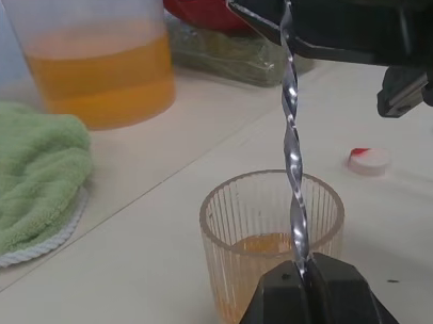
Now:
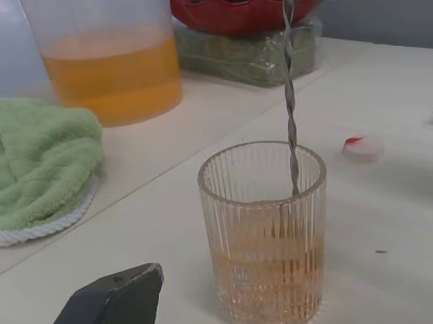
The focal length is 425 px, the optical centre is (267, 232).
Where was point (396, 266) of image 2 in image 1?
[410, 300]
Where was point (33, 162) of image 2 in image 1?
[15, 177]
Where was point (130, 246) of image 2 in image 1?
[123, 272]
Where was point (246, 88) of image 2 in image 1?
[244, 88]
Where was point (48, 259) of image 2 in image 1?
[33, 287]
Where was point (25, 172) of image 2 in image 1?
[6, 188]
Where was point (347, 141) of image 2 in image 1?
[352, 151]
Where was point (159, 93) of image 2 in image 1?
[151, 94]
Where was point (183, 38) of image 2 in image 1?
[176, 33]
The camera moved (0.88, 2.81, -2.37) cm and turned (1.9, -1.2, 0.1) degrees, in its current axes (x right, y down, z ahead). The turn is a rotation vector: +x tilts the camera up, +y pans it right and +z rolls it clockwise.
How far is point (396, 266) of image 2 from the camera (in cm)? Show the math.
In image 1: (410, 300)
Lens distortion: small
Without the rotation = (410, 300) rotated by (-1.9, 1.2, -0.1) degrees = (421, 315)
Disparity in y = 315 - 266 = 49 px
Pixels from centre = 315 - 232 = 83 px
Depth = (focal length · move down - pixels from centre · move ahead) / disparity = (425 · 2.81 - 83 · (-2.37)) / 49 = (1194.25 - (-196.71)) / 49 = 1390.96 / 49 = 28.4 cm
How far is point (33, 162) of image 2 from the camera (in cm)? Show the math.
In image 1: (15, 177)
Lens distortion: small
Without the rotation = (15, 177) rotated by (-1.9, 1.2, -0.1) degrees = (28, 192)
Disparity in y = 192 - 162 = 30 px
Pixels from centre = 192 - 232 = -40 px
Depth = (focal length · move down - pixels from centre · move ahead) / disparity = (425 · 2.81 - (-40) · (-2.37)) / 30 = (1194.25 - 94.8) / 30 = 1099.45 / 30 = 36.6 cm
